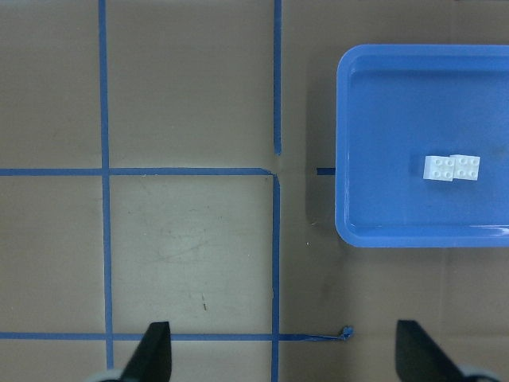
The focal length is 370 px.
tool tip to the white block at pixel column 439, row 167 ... 418 millimeters
